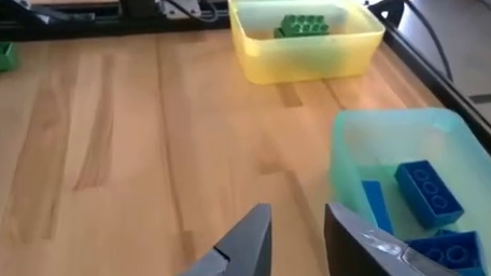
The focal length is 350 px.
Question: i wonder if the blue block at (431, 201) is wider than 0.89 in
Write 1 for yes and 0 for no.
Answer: 1

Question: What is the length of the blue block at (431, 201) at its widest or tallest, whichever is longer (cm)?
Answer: That's around 6.9 cm.

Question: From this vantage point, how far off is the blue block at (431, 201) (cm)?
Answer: Estimated at 31.6 cm.

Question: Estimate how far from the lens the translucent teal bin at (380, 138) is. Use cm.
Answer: 34.6 cm or so.

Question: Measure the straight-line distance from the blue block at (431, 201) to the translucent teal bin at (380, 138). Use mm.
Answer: roughly 75 mm

